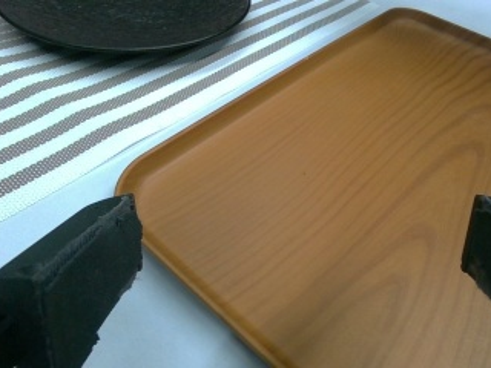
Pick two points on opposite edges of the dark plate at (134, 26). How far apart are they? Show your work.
True size ≈ 16.0 cm
Edges: (14, 26), (233, 26)
Apparent size = 233 - 14 = 219 px
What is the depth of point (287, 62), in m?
0.29
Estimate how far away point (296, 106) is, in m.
0.24
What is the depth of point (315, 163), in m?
0.21
